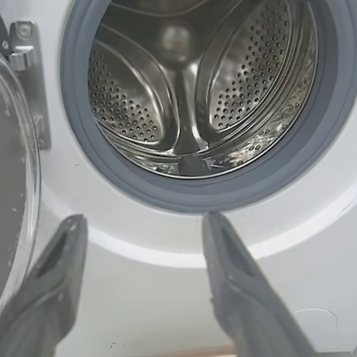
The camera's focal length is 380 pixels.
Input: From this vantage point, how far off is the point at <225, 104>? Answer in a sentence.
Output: The scene depth at the point at <225, 104> is 84.0cm.
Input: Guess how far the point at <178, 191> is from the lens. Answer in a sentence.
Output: The point at <178, 191> sits 50.5cm from the camera.
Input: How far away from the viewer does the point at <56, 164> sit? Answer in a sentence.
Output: Measured from the camera, the point at <56, 164> is 46.0cm away.
